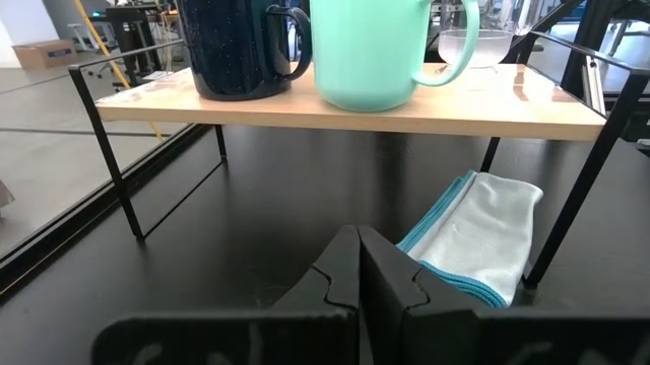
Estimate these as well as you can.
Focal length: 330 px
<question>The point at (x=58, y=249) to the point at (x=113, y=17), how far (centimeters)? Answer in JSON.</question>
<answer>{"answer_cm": 418.4}</answer>
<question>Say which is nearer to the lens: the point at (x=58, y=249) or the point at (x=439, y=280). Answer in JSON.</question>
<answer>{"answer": "point at (x=439, y=280)"}</answer>
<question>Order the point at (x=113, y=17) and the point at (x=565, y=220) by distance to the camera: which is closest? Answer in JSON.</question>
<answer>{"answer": "point at (x=565, y=220)"}</answer>
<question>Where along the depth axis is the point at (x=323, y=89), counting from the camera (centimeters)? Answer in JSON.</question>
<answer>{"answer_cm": 24.2}</answer>
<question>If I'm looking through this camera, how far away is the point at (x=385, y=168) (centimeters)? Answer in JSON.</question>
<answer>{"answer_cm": 46.6}</answer>
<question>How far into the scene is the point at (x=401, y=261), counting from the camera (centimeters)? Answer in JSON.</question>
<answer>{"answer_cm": 7.8}</answer>
